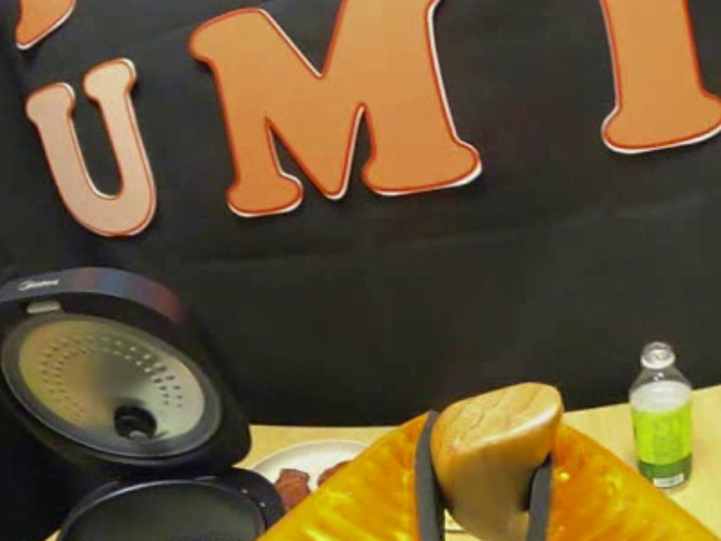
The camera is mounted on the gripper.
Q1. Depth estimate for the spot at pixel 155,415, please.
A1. About 48.7 centimetres

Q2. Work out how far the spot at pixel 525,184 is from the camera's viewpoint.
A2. About 67.2 centimetres

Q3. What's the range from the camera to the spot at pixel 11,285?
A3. About 39.7 centimetres

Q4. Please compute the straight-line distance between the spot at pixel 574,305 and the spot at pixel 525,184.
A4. About 19.6 centimetres

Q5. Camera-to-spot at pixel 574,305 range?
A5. About 71.4 centimetres

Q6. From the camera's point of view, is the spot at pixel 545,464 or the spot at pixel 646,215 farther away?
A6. The spot at pixel 646,215

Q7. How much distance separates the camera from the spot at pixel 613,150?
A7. About 62.1 centimetres

